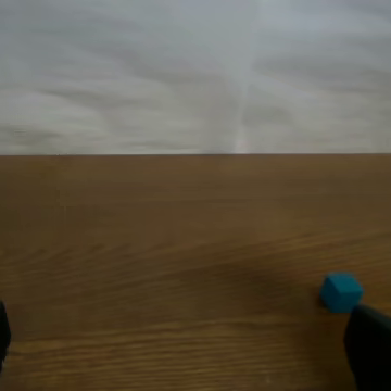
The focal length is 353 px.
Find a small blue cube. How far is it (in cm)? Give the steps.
Location: (340, 292)
Edges: (340, 273), (340, 312)
Size in pixels = 312 - 273 = 39 px
Physical size ≈ 3.7 cm
Depth = focal length · physical size / size in pixels = 353 · 3.7 / 39 = 33.5 cm
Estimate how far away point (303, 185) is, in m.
0.58
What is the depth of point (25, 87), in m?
0.56
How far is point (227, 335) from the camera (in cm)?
30.9
